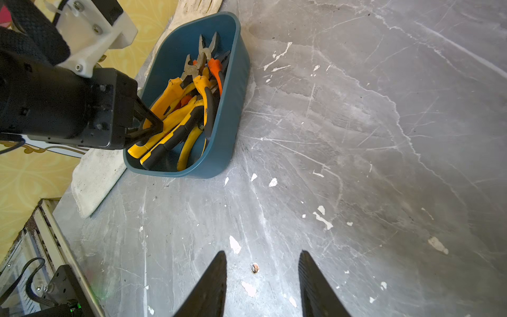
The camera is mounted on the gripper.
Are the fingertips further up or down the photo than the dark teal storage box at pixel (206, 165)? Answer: In the photo, the fingertips appear further down.
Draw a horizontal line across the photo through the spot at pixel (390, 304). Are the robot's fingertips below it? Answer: No.
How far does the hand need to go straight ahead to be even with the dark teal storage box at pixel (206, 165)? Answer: 0.129 m in the pointing direction.
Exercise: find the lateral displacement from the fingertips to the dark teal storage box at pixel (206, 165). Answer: For the dark teal storage box at pixel (206, 165): 0.065 m to the left.
